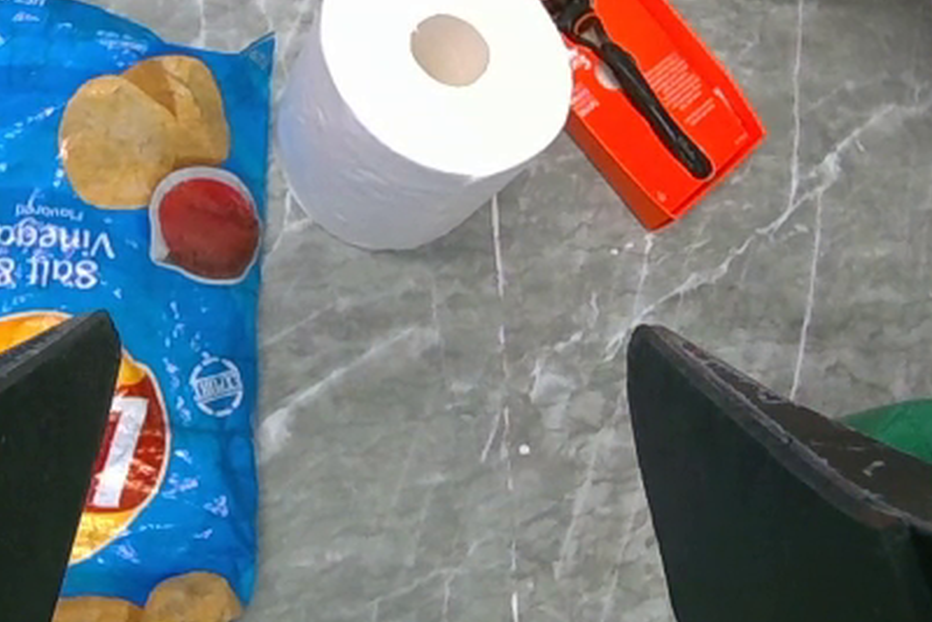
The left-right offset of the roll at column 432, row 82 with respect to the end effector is 1.4 cm right.
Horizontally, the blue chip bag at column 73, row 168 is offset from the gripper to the left.
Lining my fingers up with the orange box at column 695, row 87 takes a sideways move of 17.1 cm right.
